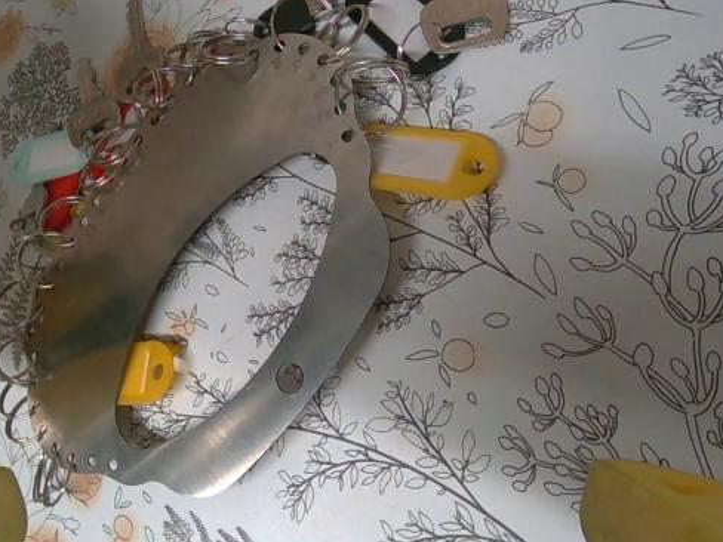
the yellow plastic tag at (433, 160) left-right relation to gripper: right
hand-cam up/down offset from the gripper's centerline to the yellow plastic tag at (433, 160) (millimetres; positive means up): +30
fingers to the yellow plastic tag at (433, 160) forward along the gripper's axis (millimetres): 94
